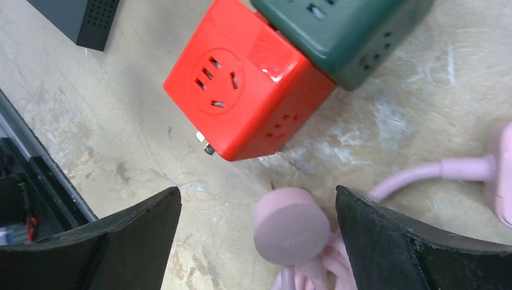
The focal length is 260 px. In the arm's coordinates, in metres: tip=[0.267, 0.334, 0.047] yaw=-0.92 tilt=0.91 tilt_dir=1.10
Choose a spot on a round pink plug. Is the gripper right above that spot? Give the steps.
Round pink plug: pixel (291, 226)
Where the gripper would land: (281, 186)
Offset right in the image ≈ 0.021 m
Offset up in the image ≈ -0.016 m
Image right, in the arm's axes = (cos(yaw), sin(yaw)) = (cos(-0.92), sin(-0.92)) = (0.606, -0.796)
Image up, in the arm's axes = (-sin(yaw), cos(yaw)) = (0.796, 0.606)
Move = offset right × image right + offset up × image up = 0.021 × (0.606, -0.796) + (-0.016) × (0.796, 0.606) = (0.000, -0.026) m
Target = tip + move = (0.267, 0.334) + (0.000, -0.026) = (0.267, 0.308) m
Length of the move = √(0.000² + (-0.026)²) = 0.026 m
Lined up (within 0.02 m)? 0.026 ≥ 0.02, so no
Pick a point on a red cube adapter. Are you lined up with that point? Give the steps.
Red cube adapter: pixel (241, 84)
Where the gripper would land: (281, 186)
Offset right in the image ≈ 0.009 m, after correcting for the viewing angle (in raw pixels, the point is left of the landing spot)
Offset up in the image ≈ 0.055 m
Image right, in the arm's axes = (cos(yaw), sin(yaw)) = (cos(-0.92), sin(-0.92)) = (0.606, -0.796)
Image up, in the arm's axes = (-sin(yaw), cos(yaw)) = (0.796, 0.606)
Move = offset right × image right + offset up × image up = 0.009 × (0.606, -0.796) + 0.055 × (0.796, 0.606) = (0.049, 0.026) m
Target = tip + move = (0.267, 0.334) + (0.049, 0.026) = (0.316, 0.360) m
Length of the move = √(0.049² + 0.026²) = 0.055 m
Lined up (within 0.02 m)? 0.055 ≥ 0.02, so no
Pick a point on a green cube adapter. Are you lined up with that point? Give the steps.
Green cube adapter: pixel (344, 30)
Where the gripper would land: (281, 186)
Offset right in the image ≈ 0.052 m
Offset up in the image ≈ 0.072 m
Image right, in the arm's axes = (cos(yaw), sin(yaw)) = (cos(-0.92), sin(-0.92)) = (0.606, -0.796)
Image up, in the arm's axes = (-sin(yaw), cos(yaw)) = (0.796, 0.606)
Move = offset right × image right + offset up × image up = 0.052 × (0.606, -0.796) + 0.072 × (0.796, 0.606) = (0.089, 0.002) m
Target = tip + move = (0.267, 0.334) + (0.089, 0.002) = (0.356, 0.336) m
Length of the move = √(0.089² + 0.002²) = 0.089 m
Lined up (within 0.02 m)? 0.089 ≥ 0.02, so no
